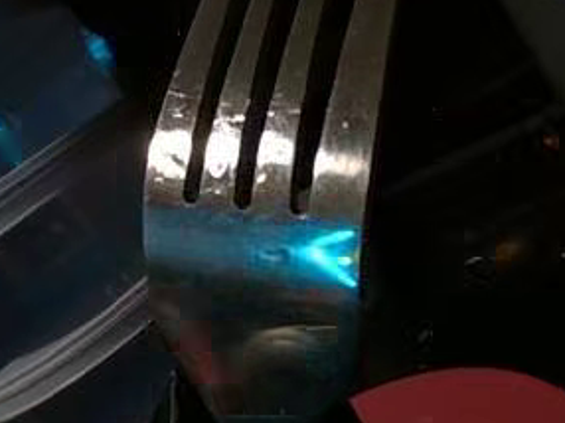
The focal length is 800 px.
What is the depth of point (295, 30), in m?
0.089
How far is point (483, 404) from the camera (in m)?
0.335
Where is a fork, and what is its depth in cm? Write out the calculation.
Pixel: (267, 180)
Opposite edges: (158, 124), (372, 151)
Span in pixels = sqrt((372 - 158)^2 + (151 - 124)^2) = 216 px
Physical span: about 2.4 cm
Depth = focal length * physical span / span in pixels = 800 * 2.4 / 216 = 8.9 cm
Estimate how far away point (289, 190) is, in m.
0.080
